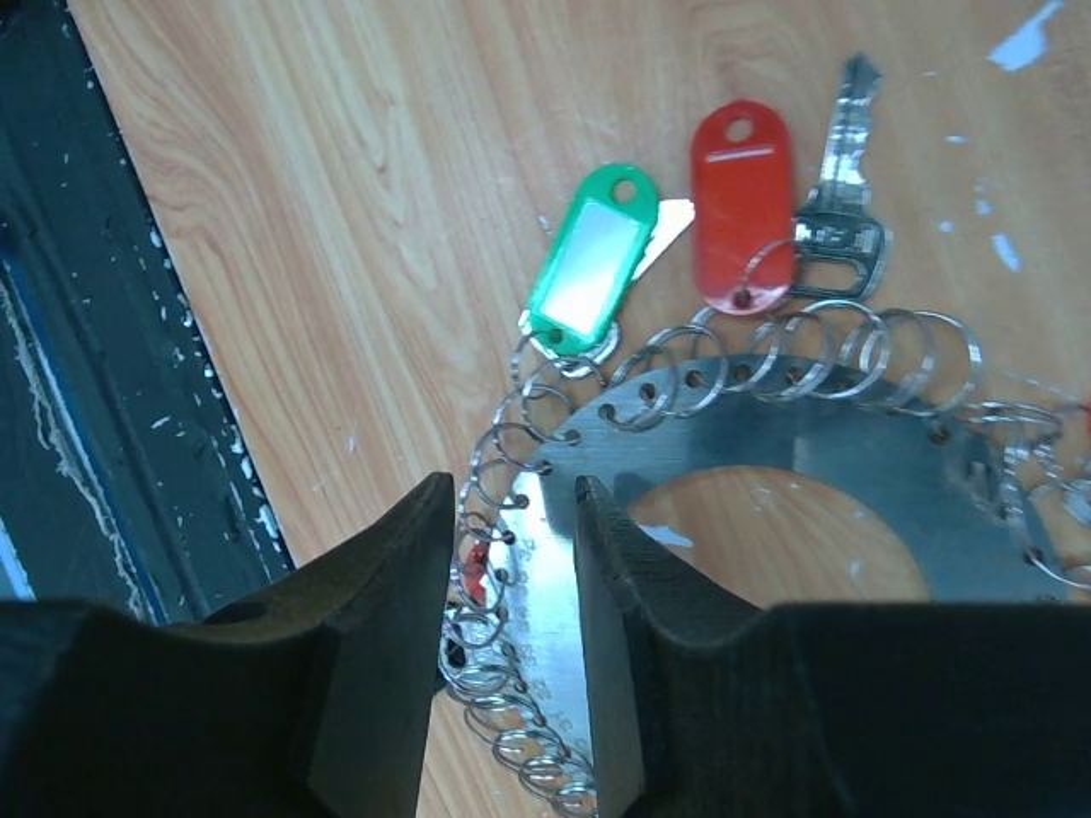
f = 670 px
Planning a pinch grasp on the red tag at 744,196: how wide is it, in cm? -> about 2.1 cm
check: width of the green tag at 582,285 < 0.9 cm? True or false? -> false
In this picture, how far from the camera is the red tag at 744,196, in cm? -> about 15.1 cm
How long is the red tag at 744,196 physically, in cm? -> about 4.9 cm
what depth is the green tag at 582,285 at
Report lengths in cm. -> about 16.6 cm
